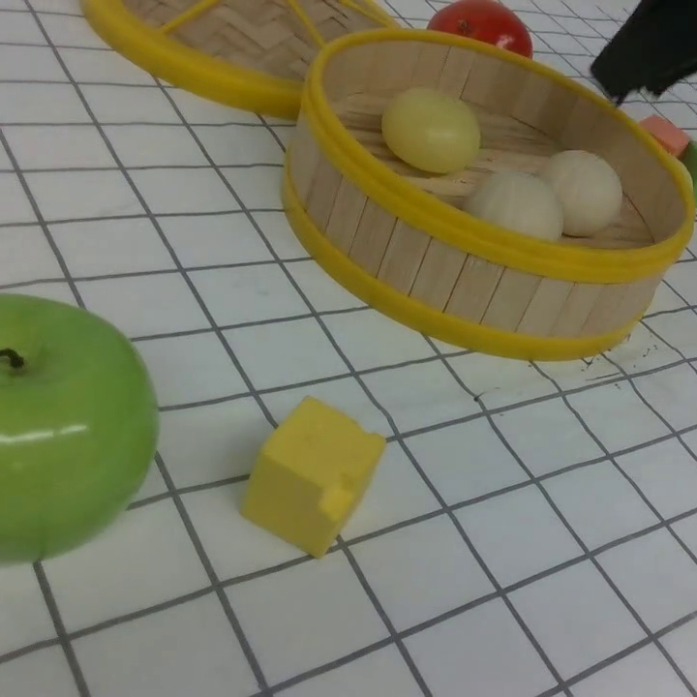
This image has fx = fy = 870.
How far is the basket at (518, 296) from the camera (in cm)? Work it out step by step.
Physical size ≈ 19.6 cm
Edges: (296, 127), (665, 269)
Apparent size = √((665 − 296)² + (269 − 127)²) = 395 px
Distance from the camera = focal length × physical size / apparent size = 870 × 19.6 / 395 = 43.2 cm
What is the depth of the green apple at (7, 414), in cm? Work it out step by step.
Physical size ≈ 7.7 cm
Edges: (7, 294), (7, 561)
Apparent size = 561 − 294 = 267 px
Distance from the camera = focal length × physical size / apparent size = 870 × 7.7 / 267 = 25.1 cm
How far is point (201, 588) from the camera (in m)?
0.287
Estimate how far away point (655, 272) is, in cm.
44.0
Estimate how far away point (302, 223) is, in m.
0.438
